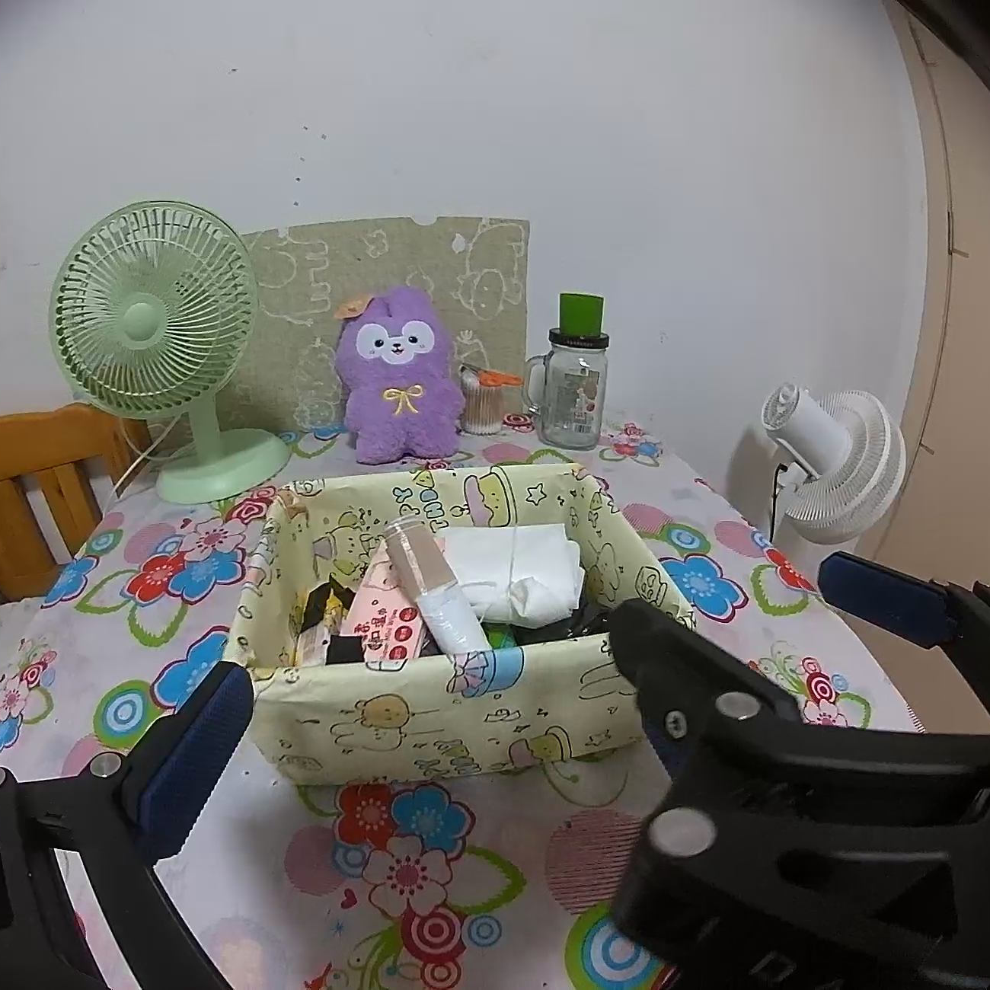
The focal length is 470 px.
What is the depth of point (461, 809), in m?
0.203
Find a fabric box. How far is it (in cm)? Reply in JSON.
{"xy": [500, 710], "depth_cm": 18.1}
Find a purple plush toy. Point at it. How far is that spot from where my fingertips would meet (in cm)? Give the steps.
Where the fingertips would meet: pixel (443, 654), depth ≈ 13.1 cm
Purple plush toy: pixel (394, 352), depth ≈ 49.9 cm
Ahead = object depth − fingertip depth = 49.9 − 13.1 = 36.8 cm
Right of the fingertips ≈ -5.5 cm
Down from the fingertips ≈ -23.7 cm
Straight-line distance = √(ahead² + right² + down²) = √(36.8² + (-5.5)² + (-23.7)²) = 44.1 cm
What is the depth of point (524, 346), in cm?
61.5
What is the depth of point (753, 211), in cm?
50.7
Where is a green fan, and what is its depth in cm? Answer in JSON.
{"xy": [154, 304], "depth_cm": 31.0}
